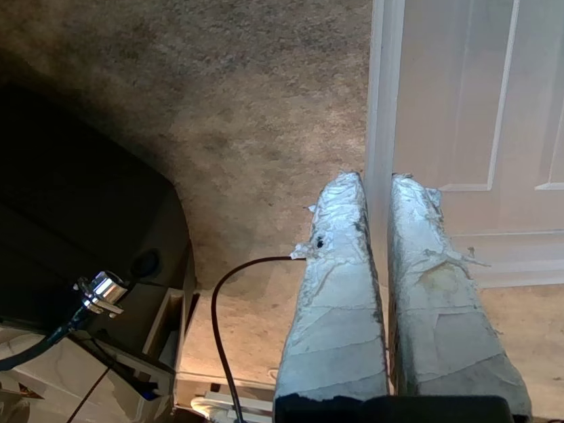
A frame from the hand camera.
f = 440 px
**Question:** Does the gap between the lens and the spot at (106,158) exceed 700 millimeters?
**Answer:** nope

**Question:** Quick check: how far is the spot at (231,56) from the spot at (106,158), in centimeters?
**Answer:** 19.1 centimeters

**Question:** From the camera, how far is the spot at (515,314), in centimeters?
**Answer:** 63.3 centimeters

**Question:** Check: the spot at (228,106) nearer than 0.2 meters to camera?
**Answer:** nope

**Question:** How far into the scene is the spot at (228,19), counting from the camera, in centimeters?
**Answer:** 34.0 centimeters

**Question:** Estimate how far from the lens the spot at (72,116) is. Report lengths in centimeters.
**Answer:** 47.8 centimeters

